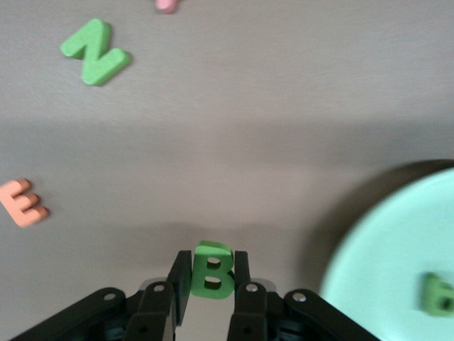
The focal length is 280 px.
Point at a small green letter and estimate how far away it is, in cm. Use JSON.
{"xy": [213, 282], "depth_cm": 16.4}
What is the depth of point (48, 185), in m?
0.20
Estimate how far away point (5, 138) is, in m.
0.19
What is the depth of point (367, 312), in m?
0.21
